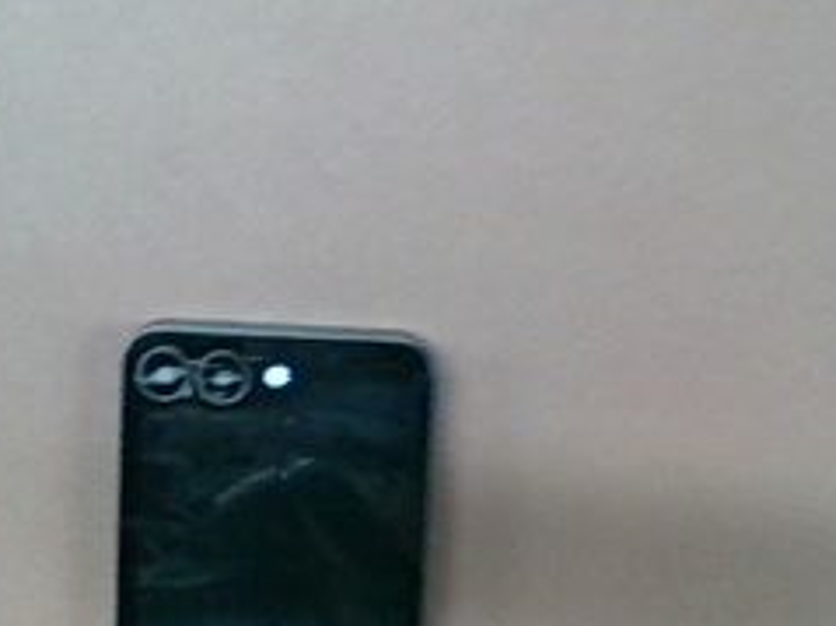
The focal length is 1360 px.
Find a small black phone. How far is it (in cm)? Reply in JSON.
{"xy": [274, 508], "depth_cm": 31.6}
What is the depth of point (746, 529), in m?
0.32
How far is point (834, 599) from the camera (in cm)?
32.3
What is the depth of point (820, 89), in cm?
30.8
